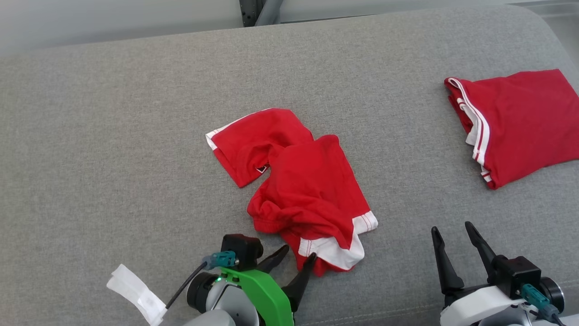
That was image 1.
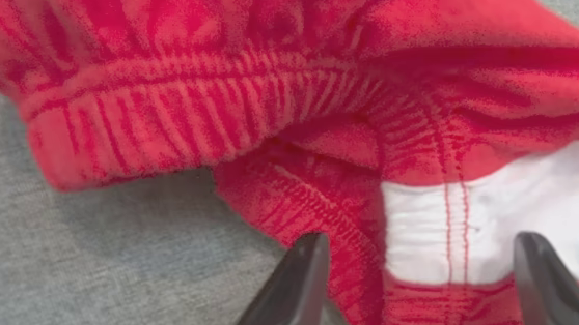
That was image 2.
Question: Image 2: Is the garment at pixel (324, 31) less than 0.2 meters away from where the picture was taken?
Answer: yes

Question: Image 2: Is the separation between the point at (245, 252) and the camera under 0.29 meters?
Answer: yes

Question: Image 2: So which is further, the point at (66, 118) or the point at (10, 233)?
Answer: the point at (10, 233)

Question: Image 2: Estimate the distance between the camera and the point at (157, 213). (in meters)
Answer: 0.133 meters

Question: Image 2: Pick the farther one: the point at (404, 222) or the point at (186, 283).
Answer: the point at (186, 283)

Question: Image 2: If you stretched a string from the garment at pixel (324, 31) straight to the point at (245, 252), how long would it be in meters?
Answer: 0.064 meters

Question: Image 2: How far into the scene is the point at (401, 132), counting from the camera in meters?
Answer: 0.107 meters

